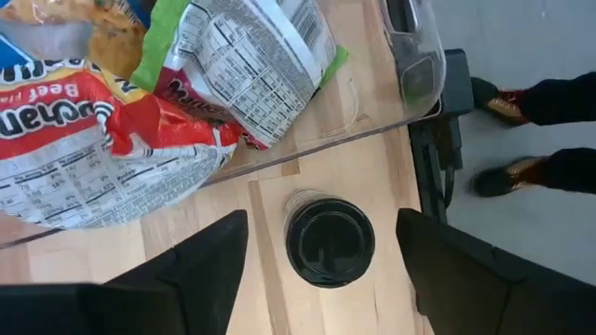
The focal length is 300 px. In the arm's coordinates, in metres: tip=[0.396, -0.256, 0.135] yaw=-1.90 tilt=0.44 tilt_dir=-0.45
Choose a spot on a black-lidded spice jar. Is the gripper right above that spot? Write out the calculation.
Black-lidded spice jar: pixel (330, 243)
Spot straight below the gripper: (316, 216)
Offset right in the image ≈ 0.007 m
Offset up in the image ≈ -0.014 m
Image right, in the arm's axes = (cos(yaw), sin(yaw)) = (cos(-1.90), sin(-1.90)) = (-0.323, -0.946)
Image up, in the arm's axes = (-sin(yaw), cos(yaw)) = (0.946, -0.323)
Move = offset right × image right + offset up × image up = 0.007 × (-0.323, -0.946) + (-0.014) × (0.946, -0.323) = (-0.016, -0.002) m
New position = tip + move = (0.396, -0.256) + (-0.016, -0.002) = (0.380, -0.258) m
Length of the move = √((-0.016)² + (-0.002)²) = 0.016 m
Lined up (within 0.02 m)? 0.016 < 0.02, so yes
